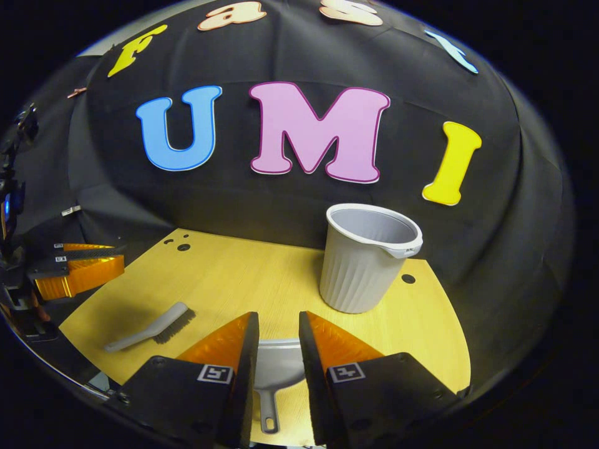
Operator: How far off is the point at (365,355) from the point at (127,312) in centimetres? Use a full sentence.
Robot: The point at (127,312) and the point at (365,355) are 55.6 cm apart.
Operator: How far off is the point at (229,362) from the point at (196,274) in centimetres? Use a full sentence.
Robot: The point at (196,274) and the point at (229,362) are 52.8 cm apart.
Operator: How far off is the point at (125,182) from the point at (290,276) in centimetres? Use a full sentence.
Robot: The point at (290,276) and the point at (125,182) are 81.4 cm apart.
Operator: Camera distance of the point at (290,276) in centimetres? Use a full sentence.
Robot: The distance between the lens and the point at (290,276) is 56.2 cm.
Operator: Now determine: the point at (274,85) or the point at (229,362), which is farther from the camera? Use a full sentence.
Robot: Of the two, the point at (274,85) and the point at (229,362), the farther is the point at (274,85).
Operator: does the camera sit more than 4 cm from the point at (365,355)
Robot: yes
